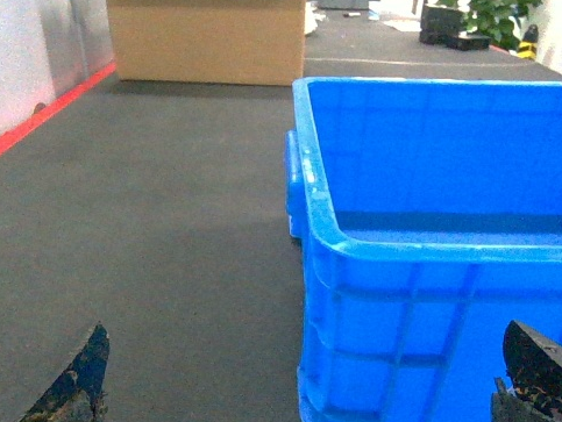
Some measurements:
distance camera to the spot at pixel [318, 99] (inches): 20.2
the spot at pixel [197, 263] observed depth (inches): 19.7
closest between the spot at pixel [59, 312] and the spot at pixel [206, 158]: spot at pixel [59, 312]
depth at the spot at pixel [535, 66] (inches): 57.7
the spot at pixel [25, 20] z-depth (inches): 36.7
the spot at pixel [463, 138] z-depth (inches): 21.3
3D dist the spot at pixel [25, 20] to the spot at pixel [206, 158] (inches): 20.0
